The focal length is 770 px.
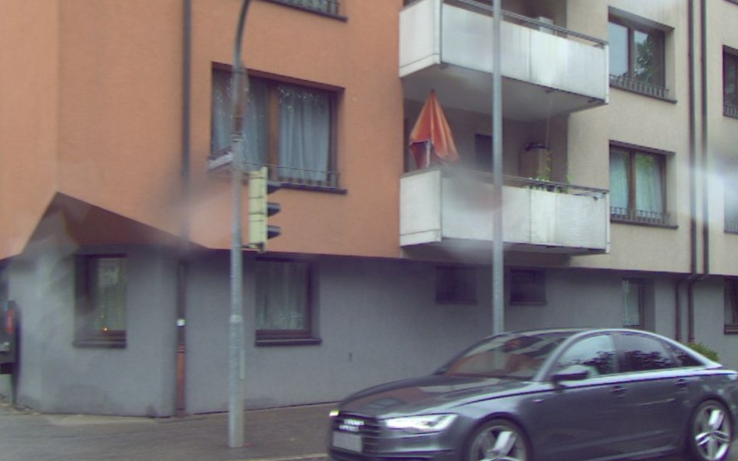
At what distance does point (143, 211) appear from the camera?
419 inches

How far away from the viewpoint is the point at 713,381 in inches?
318

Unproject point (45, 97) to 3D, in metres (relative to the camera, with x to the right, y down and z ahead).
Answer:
(-4.32, -1.70, 10.24)

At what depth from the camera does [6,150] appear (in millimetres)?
12490

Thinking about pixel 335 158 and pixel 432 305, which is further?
pixel 432 305

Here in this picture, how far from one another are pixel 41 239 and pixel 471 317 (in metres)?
7.69

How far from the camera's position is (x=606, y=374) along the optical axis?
7321 mm

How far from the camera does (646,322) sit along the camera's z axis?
17.8m

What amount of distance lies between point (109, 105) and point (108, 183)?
102 cm

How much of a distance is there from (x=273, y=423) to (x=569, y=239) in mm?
6926

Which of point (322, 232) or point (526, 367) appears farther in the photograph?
point (322, 232)

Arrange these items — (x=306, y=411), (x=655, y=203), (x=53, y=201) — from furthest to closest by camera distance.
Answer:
(x=655, y=203), (x=306, y=411), (x=53, y=201)

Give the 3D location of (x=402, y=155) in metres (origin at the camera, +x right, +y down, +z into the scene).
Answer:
(0.64, -1.34, 14.66)

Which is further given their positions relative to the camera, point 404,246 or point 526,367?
point 404,246

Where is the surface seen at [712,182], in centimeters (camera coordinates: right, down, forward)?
(821, -108, 1881)

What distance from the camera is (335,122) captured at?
41.7ft

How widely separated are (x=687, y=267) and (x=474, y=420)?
13.4 metres

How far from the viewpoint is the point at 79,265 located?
38.2 feet

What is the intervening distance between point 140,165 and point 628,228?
1077 centimetres

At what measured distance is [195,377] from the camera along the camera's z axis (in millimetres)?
11270

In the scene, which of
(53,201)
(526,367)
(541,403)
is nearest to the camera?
(541,403)

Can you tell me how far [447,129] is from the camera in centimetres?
1322

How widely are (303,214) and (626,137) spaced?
8405mm
